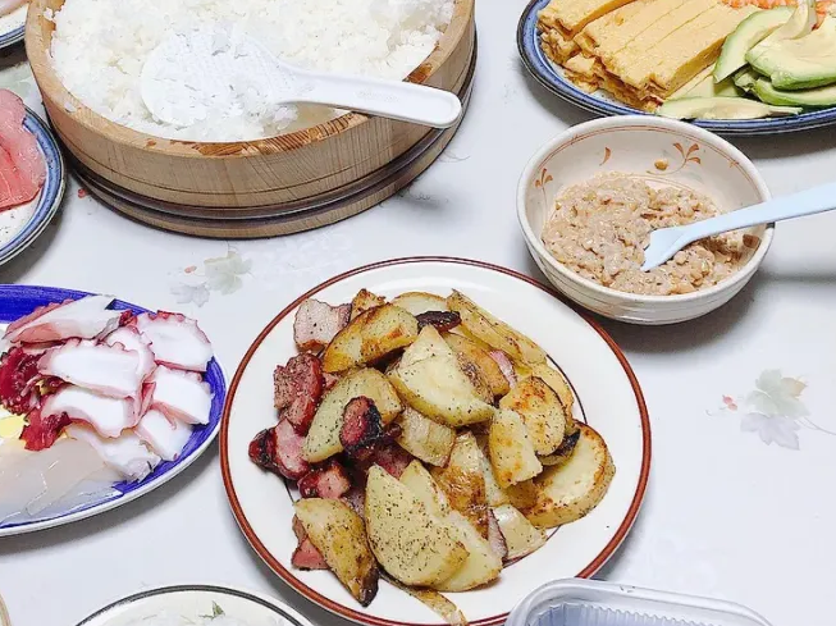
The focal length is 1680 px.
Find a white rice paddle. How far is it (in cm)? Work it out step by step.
Position in the image: (269, 83)
Edge pixels: (144, 71), (461, 106)
Apparent span = √((461 - 144)² + (106 - 71)²) = 319 px
True span ≈ 21.4 cm
Depth = focal length · true span / apparent span = 1680 · 21.4 / 319 = 112.7 cm
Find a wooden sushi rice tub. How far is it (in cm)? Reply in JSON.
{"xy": [281, 160], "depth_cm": 107.8}
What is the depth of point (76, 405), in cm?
98.8
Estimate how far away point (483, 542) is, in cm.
91.7
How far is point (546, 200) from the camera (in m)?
1.100
